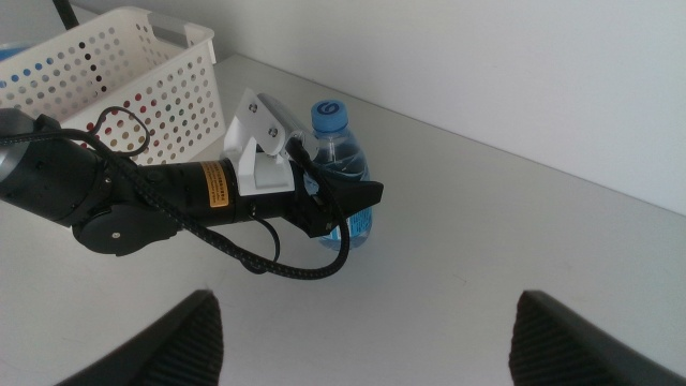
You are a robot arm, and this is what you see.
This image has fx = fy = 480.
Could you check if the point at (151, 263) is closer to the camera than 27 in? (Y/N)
Y.
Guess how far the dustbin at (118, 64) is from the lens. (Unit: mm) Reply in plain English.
In this image, the depth of the dustbin at (118, 64) is roughly 687 mm.
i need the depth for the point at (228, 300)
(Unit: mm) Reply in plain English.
The camera is separated from the point at (228, 300) by 493 mm.
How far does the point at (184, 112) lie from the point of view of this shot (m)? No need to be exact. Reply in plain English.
Seen from the camera, the point at (184, 112) lies at a depth of 0.60 m.
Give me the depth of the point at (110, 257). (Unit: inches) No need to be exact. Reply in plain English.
From the viewpoint of this photo, the point at (110, 257) is 21 in away.
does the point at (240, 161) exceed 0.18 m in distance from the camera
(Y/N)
Y.
